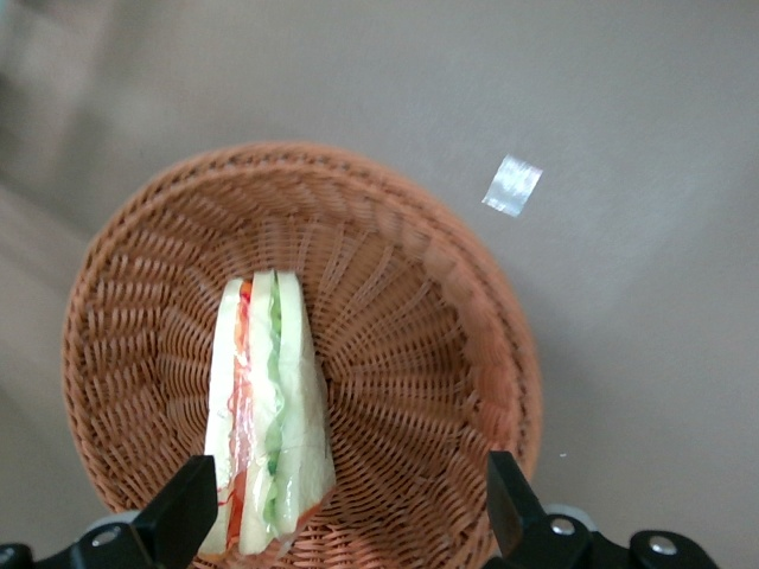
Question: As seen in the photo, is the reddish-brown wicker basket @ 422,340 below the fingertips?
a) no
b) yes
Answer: a

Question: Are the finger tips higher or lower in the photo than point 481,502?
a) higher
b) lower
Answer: a

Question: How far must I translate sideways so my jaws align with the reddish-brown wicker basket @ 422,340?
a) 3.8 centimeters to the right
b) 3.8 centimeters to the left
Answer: a

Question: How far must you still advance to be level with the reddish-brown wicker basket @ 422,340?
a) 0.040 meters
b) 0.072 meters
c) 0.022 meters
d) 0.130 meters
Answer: d

